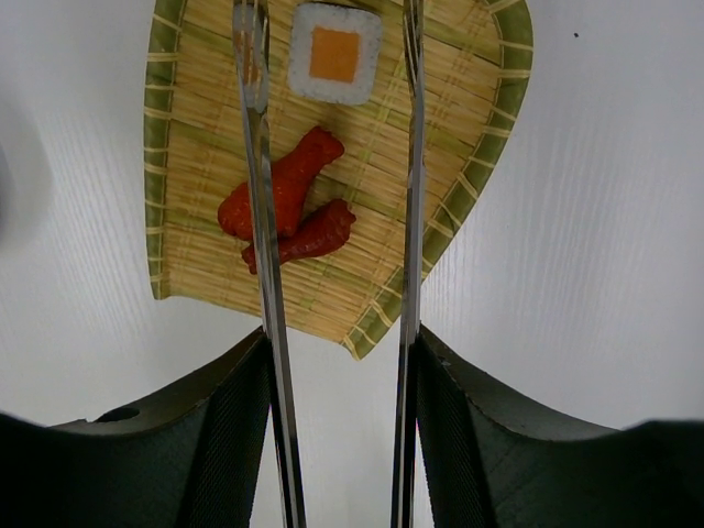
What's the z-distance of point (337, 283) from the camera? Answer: 24.4cm.
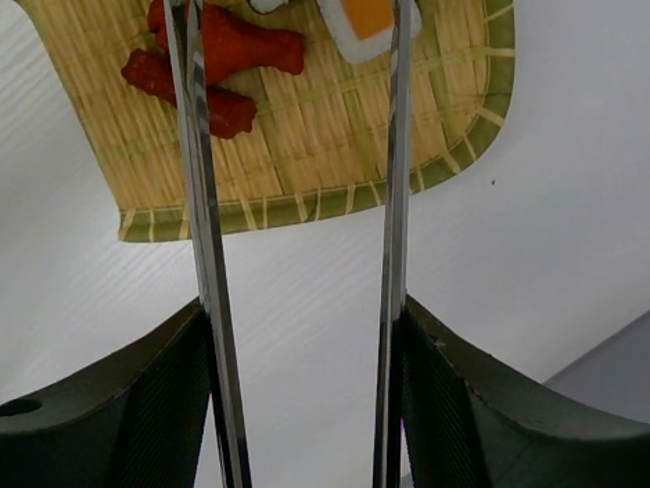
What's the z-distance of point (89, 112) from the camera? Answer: 24.7cm.
